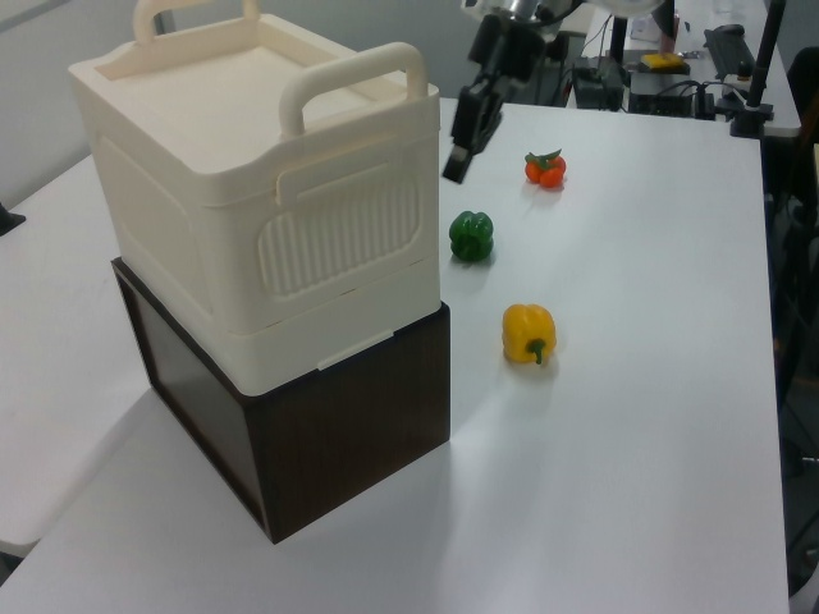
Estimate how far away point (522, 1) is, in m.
0.820
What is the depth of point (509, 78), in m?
0.850
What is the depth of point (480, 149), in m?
0.914
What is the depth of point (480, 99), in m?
0.821
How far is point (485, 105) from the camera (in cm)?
85.2
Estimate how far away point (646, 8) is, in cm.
83.0
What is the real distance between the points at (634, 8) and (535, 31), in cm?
10.4
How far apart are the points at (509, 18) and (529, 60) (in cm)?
4.9
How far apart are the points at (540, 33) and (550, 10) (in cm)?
2.9
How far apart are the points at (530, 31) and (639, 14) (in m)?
0.122
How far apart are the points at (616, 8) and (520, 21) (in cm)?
10.3
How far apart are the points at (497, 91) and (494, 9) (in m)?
0.086
